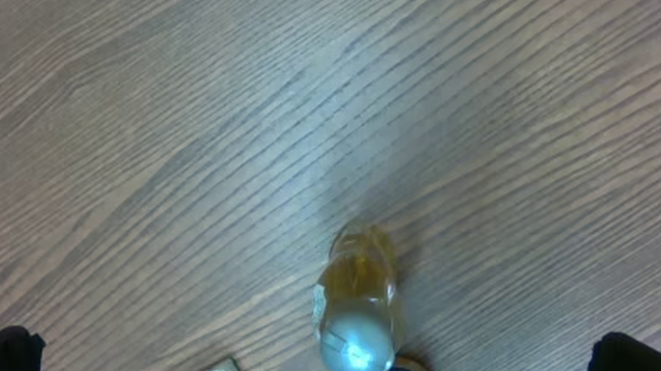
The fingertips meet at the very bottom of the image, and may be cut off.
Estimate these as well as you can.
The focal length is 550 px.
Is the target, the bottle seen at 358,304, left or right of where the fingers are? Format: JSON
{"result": "right"}
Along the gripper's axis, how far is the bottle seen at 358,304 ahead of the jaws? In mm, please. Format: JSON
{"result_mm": 115}
